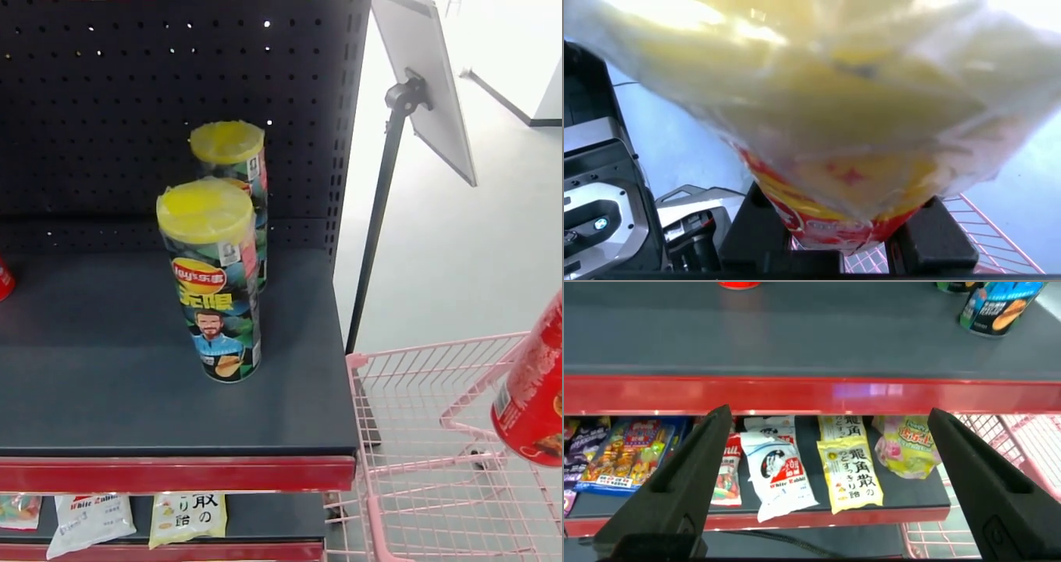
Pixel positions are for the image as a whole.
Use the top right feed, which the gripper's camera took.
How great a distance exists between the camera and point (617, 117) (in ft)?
1.544

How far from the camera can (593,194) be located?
417 mm

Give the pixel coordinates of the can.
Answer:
[835, 140]

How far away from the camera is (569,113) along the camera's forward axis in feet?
1.493

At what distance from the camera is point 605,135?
1.482ft
